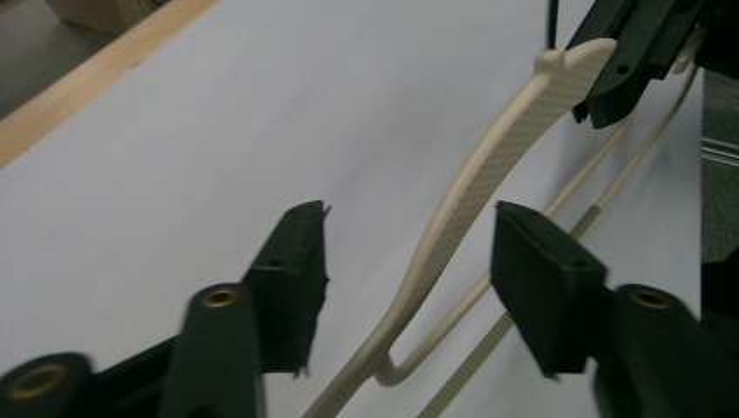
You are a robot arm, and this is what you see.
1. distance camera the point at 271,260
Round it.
3in.
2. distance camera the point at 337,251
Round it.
10in.
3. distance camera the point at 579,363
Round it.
3in.
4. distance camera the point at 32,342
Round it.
9in.
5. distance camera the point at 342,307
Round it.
9in.
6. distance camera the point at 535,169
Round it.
11in.
